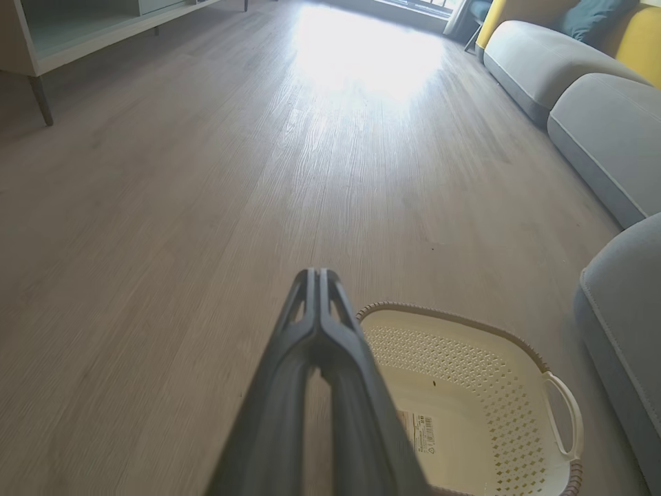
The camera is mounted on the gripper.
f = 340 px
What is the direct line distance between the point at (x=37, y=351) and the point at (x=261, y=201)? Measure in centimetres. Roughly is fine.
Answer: Just about 53 centimetres.
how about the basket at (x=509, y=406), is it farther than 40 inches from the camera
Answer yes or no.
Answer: no
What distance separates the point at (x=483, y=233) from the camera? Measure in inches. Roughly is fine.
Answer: Looks like 38 inches.
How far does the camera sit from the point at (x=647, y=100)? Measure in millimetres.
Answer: About 1168 millimetres.
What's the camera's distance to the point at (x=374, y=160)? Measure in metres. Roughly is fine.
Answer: Approximately 1.13 metres.
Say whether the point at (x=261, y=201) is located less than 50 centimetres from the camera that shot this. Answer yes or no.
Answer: no
